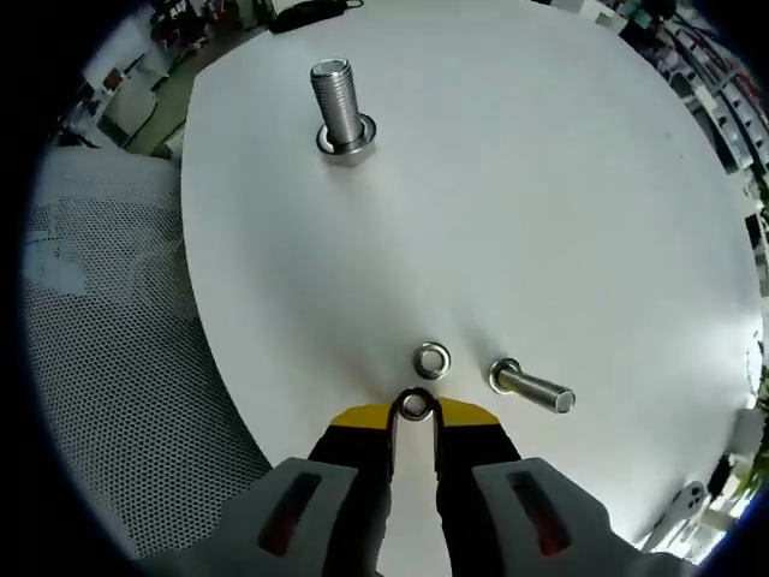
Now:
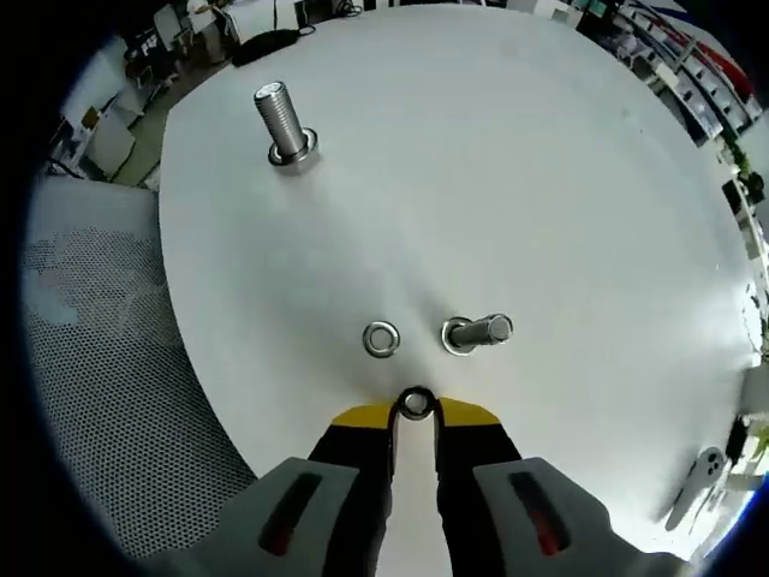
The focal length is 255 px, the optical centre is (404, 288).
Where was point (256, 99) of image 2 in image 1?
[313, 76]
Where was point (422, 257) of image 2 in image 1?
[478, 284]
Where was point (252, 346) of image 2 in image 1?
[284, 354]
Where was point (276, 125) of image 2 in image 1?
[333, 109]
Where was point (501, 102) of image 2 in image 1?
[564, 120]
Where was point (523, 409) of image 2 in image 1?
[544, 440]
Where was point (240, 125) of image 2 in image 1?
[281, 99]
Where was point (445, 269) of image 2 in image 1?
[499, 299]
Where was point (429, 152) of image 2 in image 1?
[494, 165]
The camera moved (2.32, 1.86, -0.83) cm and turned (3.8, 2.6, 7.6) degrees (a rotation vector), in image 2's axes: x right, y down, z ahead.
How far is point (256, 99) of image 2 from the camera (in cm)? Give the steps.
In image 1: (313, 76)
Lens distortion: too large to triangulate
Estimated depth ≈ 8.9 cm
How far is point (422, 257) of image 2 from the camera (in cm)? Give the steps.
In image 1: (478, 284)
Lens distortion: small
Without the rotation = (478, 284) rotated by (-3.8, -2.6, -7.6) degrees = (466, 292)
Parallax in x = 466 - 422 = 44 px
Pixels from centre = 466 - 404 = 62 px
Depth = (focal length × move right - pixels from centre × move ahead) / parallax = (255 × 2.32 - 62 × (-0.83)) / 44 = (591.6 - (-51.46)) / 44 = 643.06 / 44 = 14.6 cm
